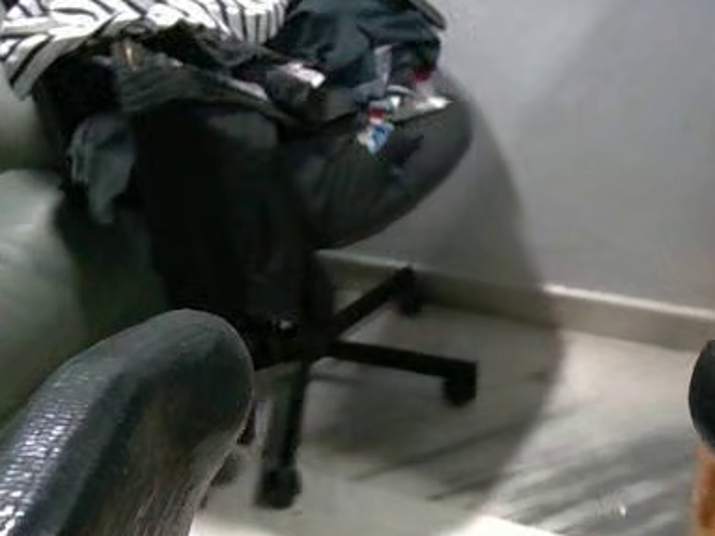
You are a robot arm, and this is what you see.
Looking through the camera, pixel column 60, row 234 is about 101.3 cm away.
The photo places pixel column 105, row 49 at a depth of 84.4 cm.
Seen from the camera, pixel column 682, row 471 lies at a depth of 104.6 cm.
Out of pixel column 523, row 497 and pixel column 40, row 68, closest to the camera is pixel column 40, row 68.
